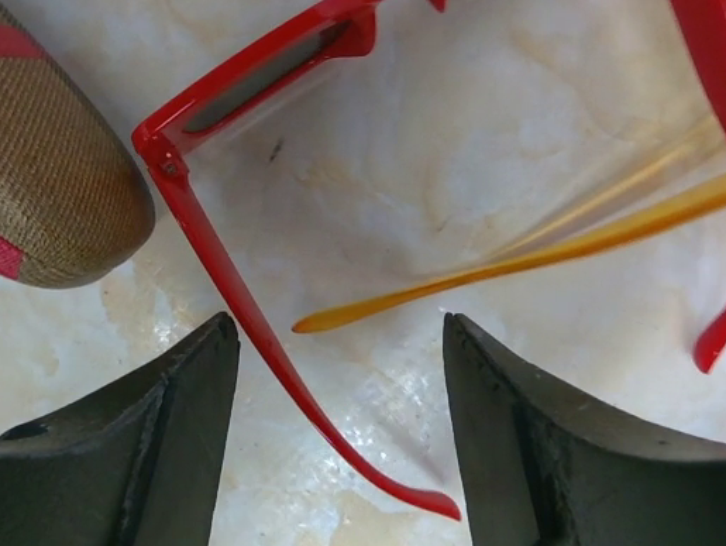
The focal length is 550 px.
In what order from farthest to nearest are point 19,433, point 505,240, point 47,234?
point 505,240
point 47,234
point 19,433

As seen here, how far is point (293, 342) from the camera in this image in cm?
17.5

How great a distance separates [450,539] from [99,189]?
164 mm

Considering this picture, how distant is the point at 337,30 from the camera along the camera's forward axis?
0.517ft

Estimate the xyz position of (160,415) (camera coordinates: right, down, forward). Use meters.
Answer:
(-0.032, 0.022, 0.086)

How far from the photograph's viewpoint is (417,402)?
0.609ft

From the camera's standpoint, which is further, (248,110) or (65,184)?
(248,110)

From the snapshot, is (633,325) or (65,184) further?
(633,325)

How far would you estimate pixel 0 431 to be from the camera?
0.168 metres

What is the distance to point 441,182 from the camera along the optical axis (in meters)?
0.172

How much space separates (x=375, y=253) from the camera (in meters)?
0.173

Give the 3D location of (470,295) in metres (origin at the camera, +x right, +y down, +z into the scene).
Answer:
(0.034, 0.007, 0.180)

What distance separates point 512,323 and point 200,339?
107mm

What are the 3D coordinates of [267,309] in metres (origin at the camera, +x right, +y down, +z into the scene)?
(-0.030, 0.011, 0.172)

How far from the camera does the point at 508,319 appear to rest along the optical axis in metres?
0.184

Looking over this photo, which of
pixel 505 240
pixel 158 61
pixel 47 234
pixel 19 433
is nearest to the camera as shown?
pixel 19 433

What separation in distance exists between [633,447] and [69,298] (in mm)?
155

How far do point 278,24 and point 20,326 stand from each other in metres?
0.119

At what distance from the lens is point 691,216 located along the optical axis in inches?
7.30

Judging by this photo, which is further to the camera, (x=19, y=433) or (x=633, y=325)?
(x=633, y=325)

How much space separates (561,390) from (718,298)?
13.3 centimetres

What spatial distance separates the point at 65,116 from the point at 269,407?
0.346ft

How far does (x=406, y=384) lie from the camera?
0.184 metres
